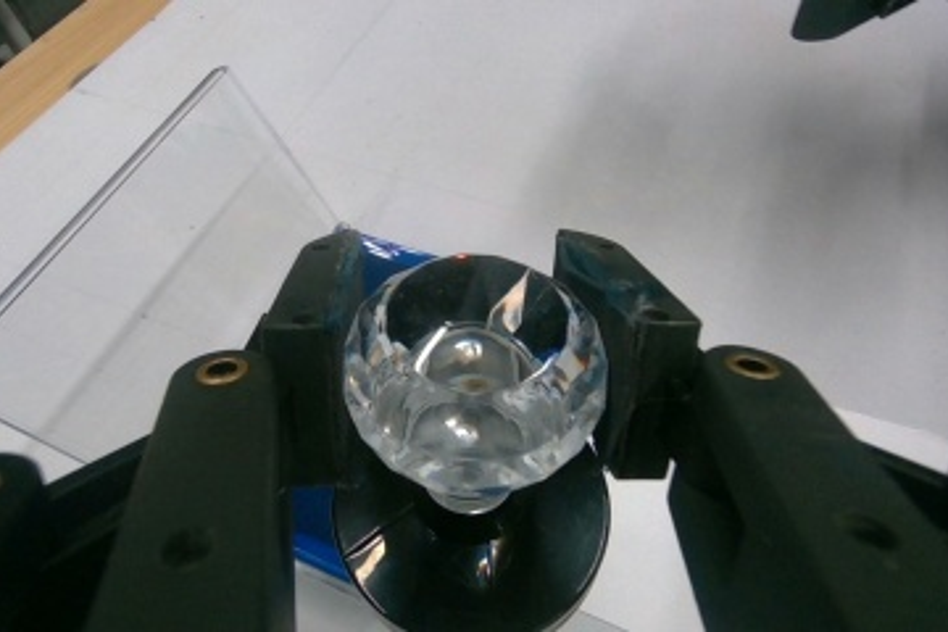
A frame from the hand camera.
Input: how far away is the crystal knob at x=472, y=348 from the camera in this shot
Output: 98 mm
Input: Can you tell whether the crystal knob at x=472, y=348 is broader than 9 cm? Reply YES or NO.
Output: NO
